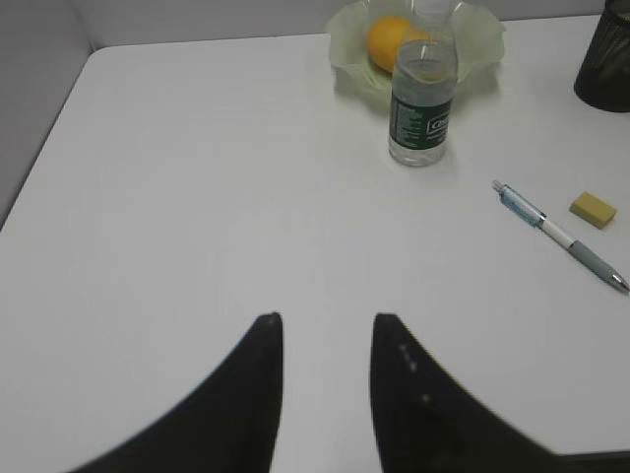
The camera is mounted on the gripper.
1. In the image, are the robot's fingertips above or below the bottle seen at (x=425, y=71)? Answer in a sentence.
In the image, the robot's fingertips are below the bottle seen at (x=425, y=71).
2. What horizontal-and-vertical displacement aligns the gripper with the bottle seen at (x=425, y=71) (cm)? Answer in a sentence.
Move the gripper 9.3 cm to the right and 4.1 cm up.
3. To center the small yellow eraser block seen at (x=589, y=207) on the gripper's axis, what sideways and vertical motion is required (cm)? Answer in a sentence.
To center the small yellow eraser block seen at (x=589, y=207) on the tool axis, the gripper moves 24.4 cm to the right and 7.6 cm down.
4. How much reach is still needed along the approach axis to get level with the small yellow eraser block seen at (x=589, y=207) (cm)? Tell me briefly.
About 31.8 cm along the axis.
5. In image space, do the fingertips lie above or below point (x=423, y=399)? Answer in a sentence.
The fingertips appear above point (x=423, y=399) in the image.
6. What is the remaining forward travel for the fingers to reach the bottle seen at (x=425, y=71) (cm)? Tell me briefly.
34.5 cm.
